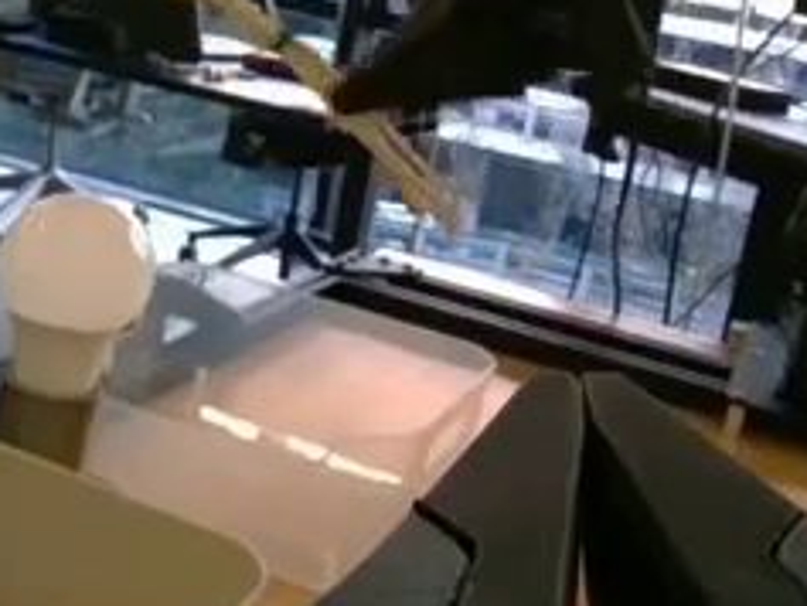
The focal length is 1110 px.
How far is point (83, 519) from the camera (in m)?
0.375
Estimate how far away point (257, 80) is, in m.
2.260
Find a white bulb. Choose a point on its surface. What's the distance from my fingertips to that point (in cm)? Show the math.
Where the fingertips would meet: at (568, 421), depth ≈ 11.0 cm
White bulb: at (73, 263), depth ≈ 41.4 cm
Forward = object depth − fingertip depth = 41.4 − 11.0 = 30.4 cm
Right of the fingertips ≈ -15.8 cm
Down from the fingertips ≈ -0.6 cm
Distance = √(forward² + right² + down²) = √(30.4² + (-15.8)² + (-0.6)²) = 34.3 cm
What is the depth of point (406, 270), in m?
0.900
